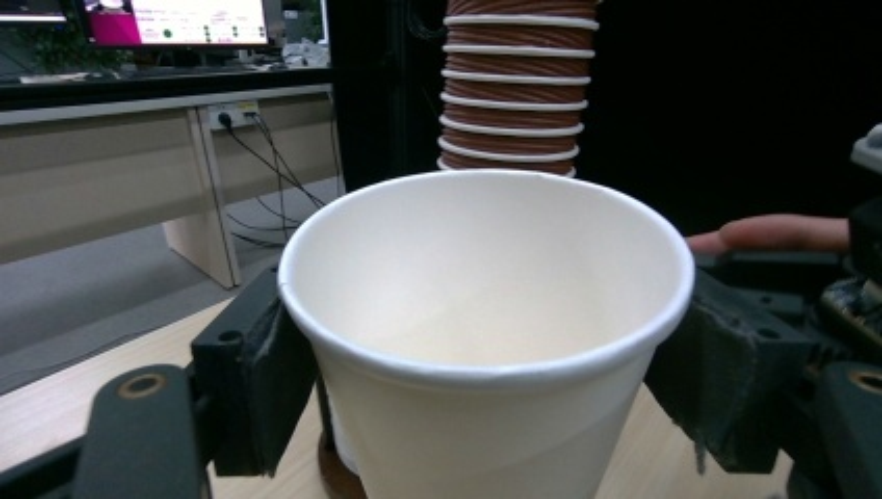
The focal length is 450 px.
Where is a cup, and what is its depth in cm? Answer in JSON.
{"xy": [479, 344], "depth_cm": 12.6}
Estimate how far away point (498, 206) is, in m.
0.110
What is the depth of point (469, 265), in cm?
11.8
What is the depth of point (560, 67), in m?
0.238
